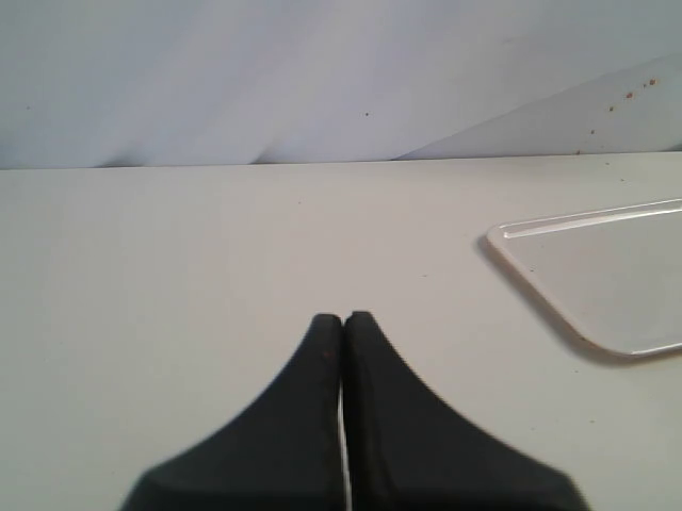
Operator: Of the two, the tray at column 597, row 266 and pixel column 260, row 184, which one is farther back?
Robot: Pixel column 260, row 184
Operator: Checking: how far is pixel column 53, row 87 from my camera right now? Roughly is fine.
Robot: 62 cm
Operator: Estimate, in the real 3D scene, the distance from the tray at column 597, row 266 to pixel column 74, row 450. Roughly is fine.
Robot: 43 cm
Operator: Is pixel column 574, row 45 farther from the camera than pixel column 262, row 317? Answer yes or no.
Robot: Yes
